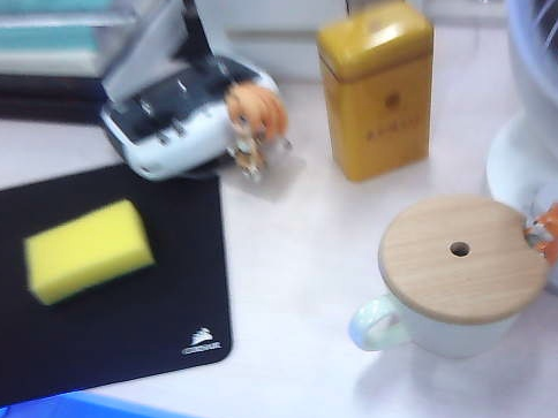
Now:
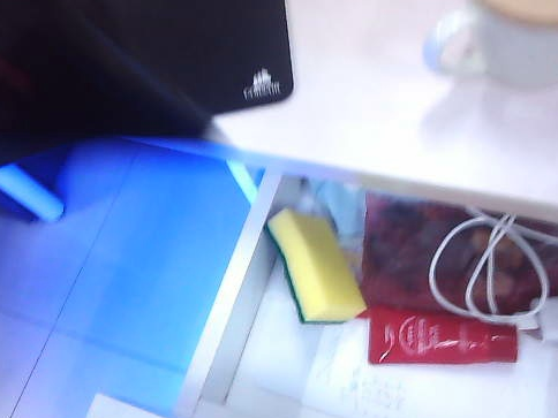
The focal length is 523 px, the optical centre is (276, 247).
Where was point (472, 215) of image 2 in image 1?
out of view
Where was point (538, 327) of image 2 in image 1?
out of view
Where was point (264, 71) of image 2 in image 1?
[204, 331]
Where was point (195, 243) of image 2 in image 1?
out of view
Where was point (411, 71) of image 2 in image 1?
[342, 333]
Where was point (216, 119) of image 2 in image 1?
[153, 378]
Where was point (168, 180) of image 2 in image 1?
hidden
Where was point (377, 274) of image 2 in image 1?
out of view
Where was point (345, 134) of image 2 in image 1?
[281, 399]
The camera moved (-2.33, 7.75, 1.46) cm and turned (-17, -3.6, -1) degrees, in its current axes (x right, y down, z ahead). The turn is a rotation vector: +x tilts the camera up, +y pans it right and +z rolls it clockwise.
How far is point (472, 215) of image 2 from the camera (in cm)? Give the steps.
Same point in image 1: out of view, so can't triangulate
Depth by eye ≈ 46.3 cm
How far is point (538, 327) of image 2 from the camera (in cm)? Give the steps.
Same point in image 1: out of view, so can't triangulate
Depth by eye ≈ 44.3 cm
